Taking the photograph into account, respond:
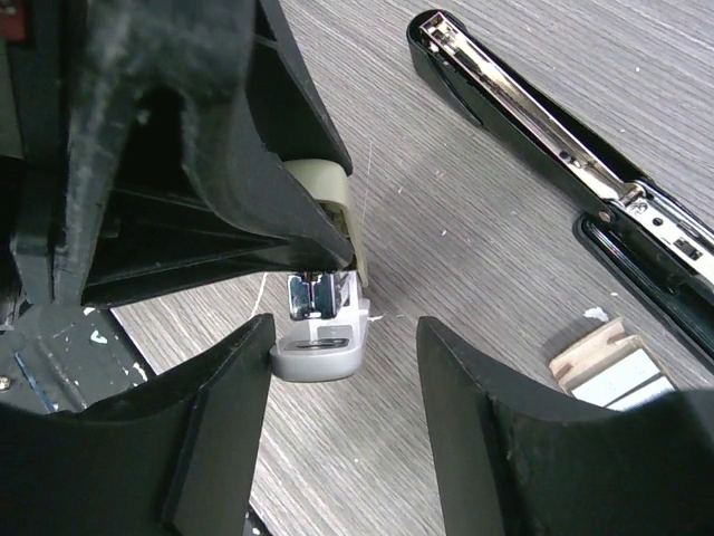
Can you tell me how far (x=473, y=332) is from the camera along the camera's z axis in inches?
8.59

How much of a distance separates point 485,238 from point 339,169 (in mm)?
116

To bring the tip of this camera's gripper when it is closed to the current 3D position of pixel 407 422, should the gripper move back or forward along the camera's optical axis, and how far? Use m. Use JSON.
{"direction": "forward", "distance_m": 0.067}

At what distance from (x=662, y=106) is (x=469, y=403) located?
0.218 metres

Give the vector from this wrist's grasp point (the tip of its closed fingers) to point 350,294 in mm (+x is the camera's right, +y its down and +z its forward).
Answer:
(2, -10, 19)

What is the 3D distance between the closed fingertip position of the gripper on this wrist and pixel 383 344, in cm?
8.3

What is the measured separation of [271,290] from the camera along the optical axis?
24.9cm

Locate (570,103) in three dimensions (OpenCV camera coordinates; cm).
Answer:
(11.7, -9.0, 23.1)

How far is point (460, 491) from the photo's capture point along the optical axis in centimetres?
9.4

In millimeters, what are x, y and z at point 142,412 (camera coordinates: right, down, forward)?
(-33, 22, 68)

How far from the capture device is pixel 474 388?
85 mm

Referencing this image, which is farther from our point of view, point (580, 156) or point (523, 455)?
point (580, 156)

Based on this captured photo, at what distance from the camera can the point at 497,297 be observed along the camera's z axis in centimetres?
21.9

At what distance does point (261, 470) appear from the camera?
0.750ft

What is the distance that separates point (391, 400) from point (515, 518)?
153 millimetres

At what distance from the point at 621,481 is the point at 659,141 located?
23.0cm

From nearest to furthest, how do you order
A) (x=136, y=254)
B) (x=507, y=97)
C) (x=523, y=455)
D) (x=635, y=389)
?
1. (x=523, y=455)
2. (x=136, y=254)
3. (x=635, y=389)
4. (x=507, y=97)

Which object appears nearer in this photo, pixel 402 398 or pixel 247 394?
pixel 247 394

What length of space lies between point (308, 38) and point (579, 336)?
9.35 inches

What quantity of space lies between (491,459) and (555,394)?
1.8 centimetres

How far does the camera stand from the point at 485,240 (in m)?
0.226

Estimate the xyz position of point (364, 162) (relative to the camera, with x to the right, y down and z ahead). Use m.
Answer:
(0.008, -0.063, 0.252)

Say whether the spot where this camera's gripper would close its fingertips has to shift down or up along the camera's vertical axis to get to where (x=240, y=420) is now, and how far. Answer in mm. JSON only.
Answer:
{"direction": "down", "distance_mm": 18}

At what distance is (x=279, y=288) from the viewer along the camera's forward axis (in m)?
0.248

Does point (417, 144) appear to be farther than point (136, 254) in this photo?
Yes

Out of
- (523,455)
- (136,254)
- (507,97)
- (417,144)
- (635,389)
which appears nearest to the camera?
(523,455)

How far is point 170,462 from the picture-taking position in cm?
6.5
